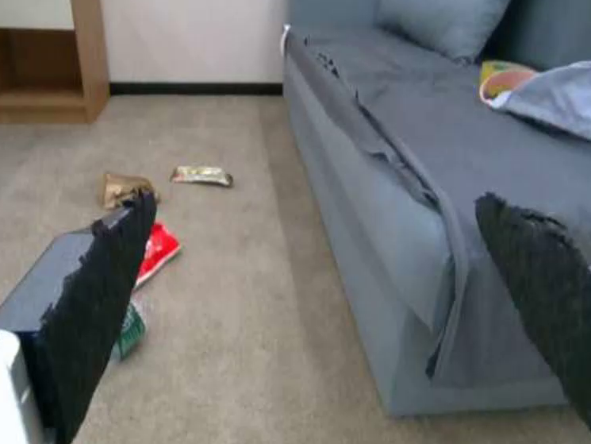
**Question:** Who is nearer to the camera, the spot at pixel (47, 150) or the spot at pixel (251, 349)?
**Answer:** spot at pixel (251, 349)

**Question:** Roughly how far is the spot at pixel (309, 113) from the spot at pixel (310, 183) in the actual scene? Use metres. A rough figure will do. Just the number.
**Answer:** 0.2

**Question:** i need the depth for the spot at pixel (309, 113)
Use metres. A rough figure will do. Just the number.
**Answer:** 1.1

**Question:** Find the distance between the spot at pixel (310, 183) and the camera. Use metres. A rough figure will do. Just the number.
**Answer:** 1.2

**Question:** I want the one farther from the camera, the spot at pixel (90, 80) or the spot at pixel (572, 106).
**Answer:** spot at pixel (90, 80)

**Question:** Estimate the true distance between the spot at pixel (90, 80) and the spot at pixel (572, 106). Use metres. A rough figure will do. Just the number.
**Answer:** 1.6

